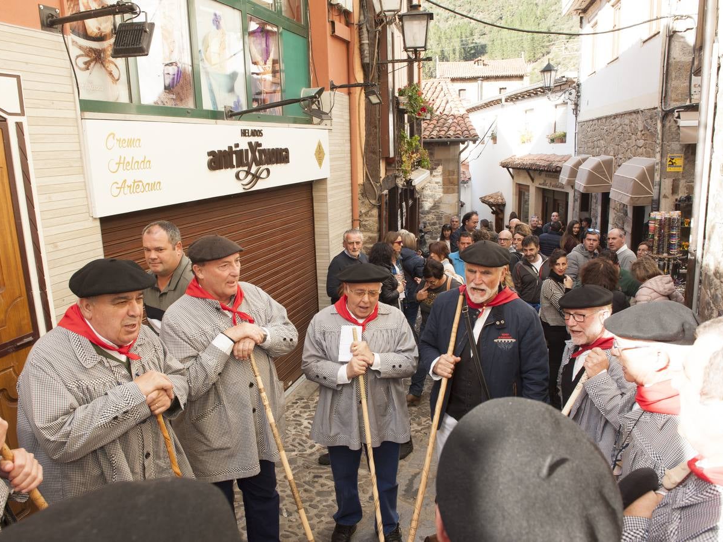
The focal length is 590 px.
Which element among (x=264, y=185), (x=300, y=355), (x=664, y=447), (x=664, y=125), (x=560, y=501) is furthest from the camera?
(x=664, y=125)

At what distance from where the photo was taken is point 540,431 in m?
1.21

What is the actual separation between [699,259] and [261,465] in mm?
4160

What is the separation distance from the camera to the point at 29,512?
11.5 ft

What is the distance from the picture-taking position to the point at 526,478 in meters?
1.15

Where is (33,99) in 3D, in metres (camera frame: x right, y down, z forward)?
(-2.01, -1.06, 3.56)

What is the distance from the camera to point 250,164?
628 centimetres

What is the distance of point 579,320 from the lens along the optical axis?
3.84 m

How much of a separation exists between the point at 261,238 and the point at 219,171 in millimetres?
1285

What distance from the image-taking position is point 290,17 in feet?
25.2

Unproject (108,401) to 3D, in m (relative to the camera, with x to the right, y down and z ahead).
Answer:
(-1.13, 0.58, 2.60)

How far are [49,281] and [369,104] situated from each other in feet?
22.5

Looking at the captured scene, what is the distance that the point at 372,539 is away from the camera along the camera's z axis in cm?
412

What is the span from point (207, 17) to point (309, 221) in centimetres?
310

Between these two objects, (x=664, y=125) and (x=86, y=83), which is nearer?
(x=86, y=83)

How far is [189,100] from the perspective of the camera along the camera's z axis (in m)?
5.49

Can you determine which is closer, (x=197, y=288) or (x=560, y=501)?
(x=560, y=501)

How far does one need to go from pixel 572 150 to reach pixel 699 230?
17.2 metres

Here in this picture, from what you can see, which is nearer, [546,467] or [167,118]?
[546,467]

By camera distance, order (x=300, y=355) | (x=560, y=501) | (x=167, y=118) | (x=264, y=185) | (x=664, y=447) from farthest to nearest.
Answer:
(x=300, y=355) → (x=264, y=185) → (x=167, y=118) → (x=664, y=447) → (x=560, y=501)

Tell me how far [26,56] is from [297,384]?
4897mm

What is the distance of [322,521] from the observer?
444 cm

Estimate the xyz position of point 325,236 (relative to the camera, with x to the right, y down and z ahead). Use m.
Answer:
(-0.51, -0.48, 8.36)
